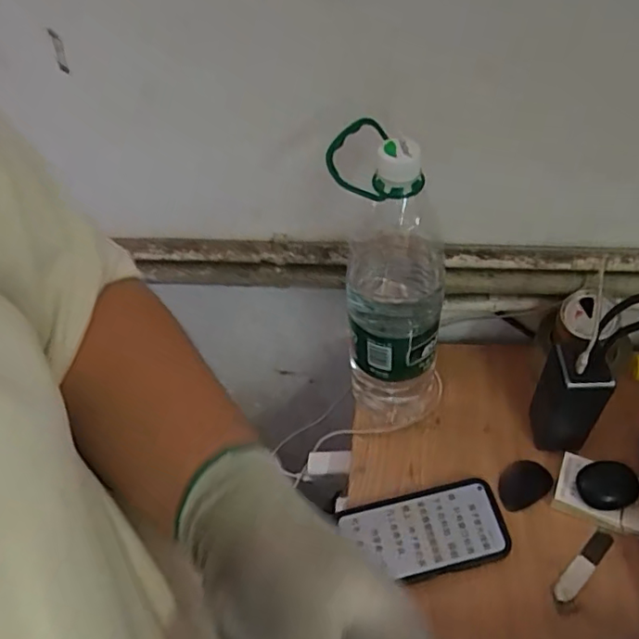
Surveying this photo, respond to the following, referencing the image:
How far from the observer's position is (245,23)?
438 mm

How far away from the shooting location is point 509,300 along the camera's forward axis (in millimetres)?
638

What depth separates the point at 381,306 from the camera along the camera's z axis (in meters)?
0.56

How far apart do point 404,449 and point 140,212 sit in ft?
1.24

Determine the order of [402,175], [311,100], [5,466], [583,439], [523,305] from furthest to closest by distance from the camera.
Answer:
[523,305]
[583,439]
[311,100]
[402,175]
[5,466]

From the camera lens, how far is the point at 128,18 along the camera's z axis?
0.45m

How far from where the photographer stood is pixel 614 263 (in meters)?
0.58

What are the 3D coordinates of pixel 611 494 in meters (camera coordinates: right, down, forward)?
(0.282, 0.169, 0.531)

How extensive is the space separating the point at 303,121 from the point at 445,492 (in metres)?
0.39

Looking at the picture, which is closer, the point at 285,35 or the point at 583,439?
the point at 285,35

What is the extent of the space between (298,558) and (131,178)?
1.496ft

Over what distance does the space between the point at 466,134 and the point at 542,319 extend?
0.25 m

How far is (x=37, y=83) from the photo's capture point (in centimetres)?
53.1

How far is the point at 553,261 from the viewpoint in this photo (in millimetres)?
592

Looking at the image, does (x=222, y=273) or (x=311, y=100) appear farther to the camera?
(x=222, y=273)

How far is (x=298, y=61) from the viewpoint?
1.576ft

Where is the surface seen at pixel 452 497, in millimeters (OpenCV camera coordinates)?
(135, 181, 575)

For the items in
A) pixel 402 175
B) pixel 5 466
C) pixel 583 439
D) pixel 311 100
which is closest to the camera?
pixel 5 466

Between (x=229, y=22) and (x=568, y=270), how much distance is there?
0.40 meters

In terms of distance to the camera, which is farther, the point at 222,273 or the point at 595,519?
the point at 222,273

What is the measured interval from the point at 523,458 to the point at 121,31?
544 mm

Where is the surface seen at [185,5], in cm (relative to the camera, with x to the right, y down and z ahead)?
(-9.4, -22.5, 43.5)

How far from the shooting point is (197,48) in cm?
45.4
